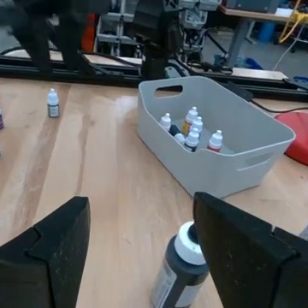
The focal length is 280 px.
1. Along the hand's up/down axis, how far is the dark bottle at <180, 267> from the gripper's pointing line? No need to be exact. Answer in a sentence.
On the wrist cam picture, the dark bottle at <180, 267> is away from where the fingers aim, vertically, by 9cm down.
2. Is the dark bottle at <180, 267> still farther away than 3cm along the line the tool tip is pointing?
yes
3. Which direction and how far sideways to align the fingertips with the dark bottle at <180, 267>? No need to be exact. Answer in a sentence.
Seen from the wrist camera, the dark bottle at <180, 267> is offset from the fingertips by 3cm right.
